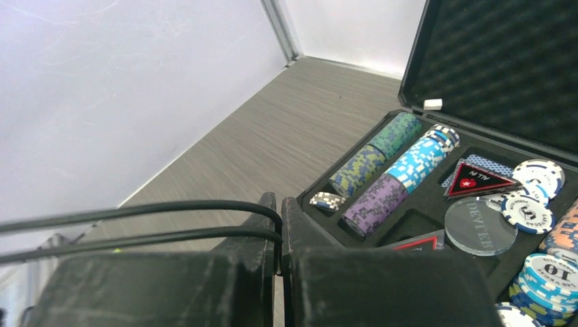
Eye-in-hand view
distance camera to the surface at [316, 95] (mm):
619
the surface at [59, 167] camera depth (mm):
618
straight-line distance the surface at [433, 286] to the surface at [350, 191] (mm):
330
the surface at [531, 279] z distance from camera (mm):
234
